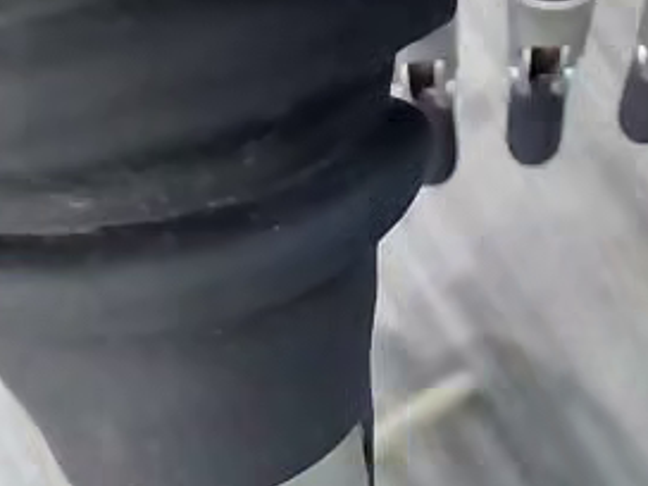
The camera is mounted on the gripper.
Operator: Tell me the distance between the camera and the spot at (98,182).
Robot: around 0.06 m
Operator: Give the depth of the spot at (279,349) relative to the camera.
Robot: around 0.07 m
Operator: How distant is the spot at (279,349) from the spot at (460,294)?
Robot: around 0.62 m
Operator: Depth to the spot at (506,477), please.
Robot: around 0.66 m
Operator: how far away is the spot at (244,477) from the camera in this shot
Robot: around 0.07 m
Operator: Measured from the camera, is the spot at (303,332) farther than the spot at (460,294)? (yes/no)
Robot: no
